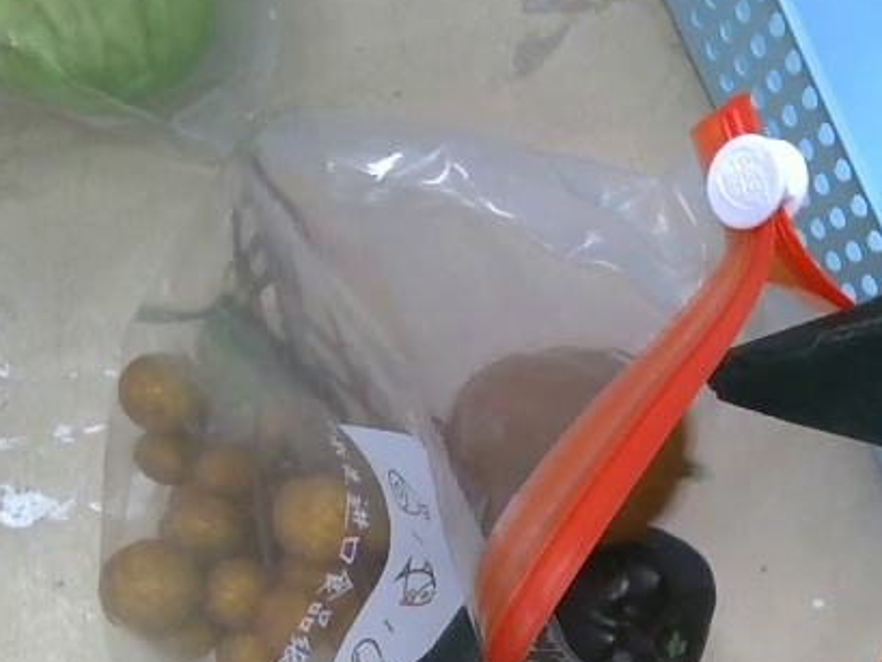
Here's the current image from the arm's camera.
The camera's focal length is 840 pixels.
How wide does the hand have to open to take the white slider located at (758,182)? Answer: 1.7 cm
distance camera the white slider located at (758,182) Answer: 14.3 cm
